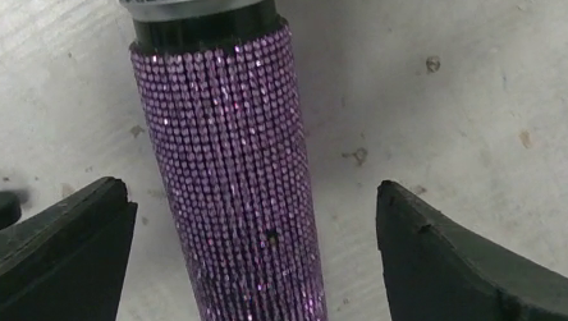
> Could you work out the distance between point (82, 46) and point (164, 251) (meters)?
About 0.073 m, straight-line.
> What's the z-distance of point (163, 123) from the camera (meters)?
0.128 m from the camera.
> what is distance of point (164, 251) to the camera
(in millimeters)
That's 190 mm.
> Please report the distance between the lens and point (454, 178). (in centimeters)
About 18.9 cm from the camera.
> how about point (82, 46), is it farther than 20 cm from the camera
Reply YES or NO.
NO
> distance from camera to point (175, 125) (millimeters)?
That's 127 mm.
